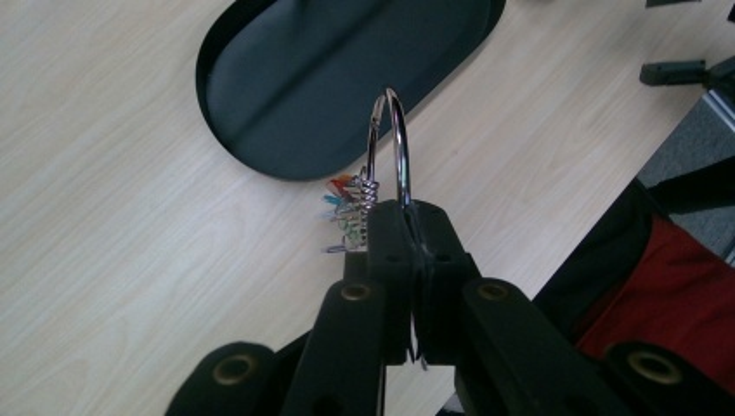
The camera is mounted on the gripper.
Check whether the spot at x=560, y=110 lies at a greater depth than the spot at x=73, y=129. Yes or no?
Yes.
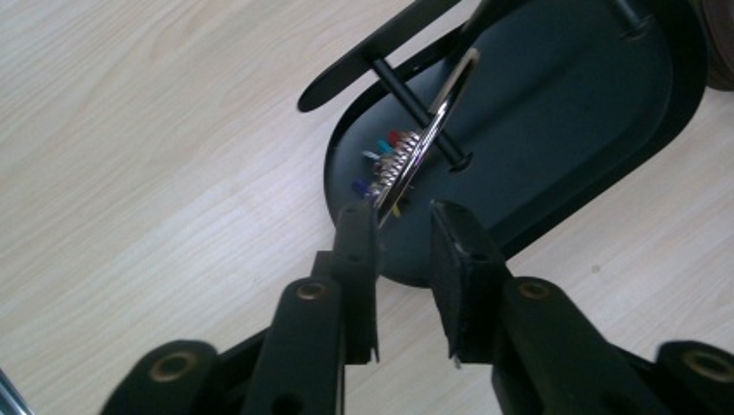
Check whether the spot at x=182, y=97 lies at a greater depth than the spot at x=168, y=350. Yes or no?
Yes.
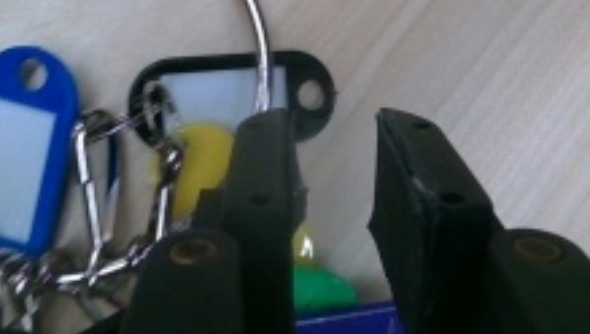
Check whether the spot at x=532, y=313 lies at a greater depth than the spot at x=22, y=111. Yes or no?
No.
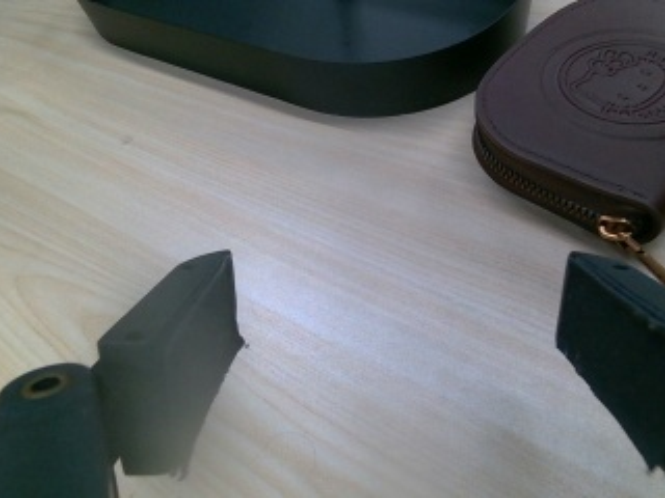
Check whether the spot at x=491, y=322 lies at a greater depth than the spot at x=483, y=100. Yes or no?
No.
